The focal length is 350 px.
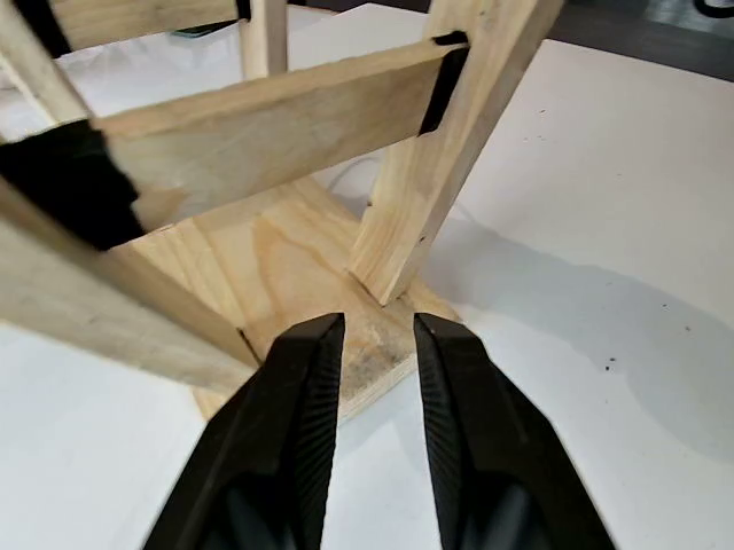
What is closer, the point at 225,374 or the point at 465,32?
the point at 465,32

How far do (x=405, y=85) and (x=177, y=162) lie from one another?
65 millimetres

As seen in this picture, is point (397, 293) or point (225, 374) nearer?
point (225, 374)

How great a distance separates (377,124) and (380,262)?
0.09 meters

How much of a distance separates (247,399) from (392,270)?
0.410ft

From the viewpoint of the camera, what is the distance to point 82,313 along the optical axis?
8.0 centimetres

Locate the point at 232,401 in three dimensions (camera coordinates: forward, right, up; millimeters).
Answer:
(64, -26, -19)

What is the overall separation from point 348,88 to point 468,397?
81mm

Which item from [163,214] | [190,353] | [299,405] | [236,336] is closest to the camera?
[299,405]

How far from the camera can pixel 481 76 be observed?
10.7 centimetres

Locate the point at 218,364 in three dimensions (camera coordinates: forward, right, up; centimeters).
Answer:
(12.8, -5.7, -2.4)

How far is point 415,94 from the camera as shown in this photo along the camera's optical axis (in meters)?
0.10

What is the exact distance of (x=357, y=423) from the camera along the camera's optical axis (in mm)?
184

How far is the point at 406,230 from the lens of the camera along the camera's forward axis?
0.16 metres

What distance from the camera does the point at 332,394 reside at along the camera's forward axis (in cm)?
7.9

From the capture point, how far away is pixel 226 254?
230 mm

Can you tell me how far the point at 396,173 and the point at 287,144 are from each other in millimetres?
70

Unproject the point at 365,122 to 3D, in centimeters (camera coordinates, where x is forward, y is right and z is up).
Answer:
(10.1, -0.3, 5.2)

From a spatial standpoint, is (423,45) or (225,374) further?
(225,374)

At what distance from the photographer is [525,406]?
0.06m

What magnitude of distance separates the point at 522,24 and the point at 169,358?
140 mm

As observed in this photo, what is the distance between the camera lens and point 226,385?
0.14 metres

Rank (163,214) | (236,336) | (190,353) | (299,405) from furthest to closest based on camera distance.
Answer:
(236,336)
(190,353)
(163,214)
(299,405)
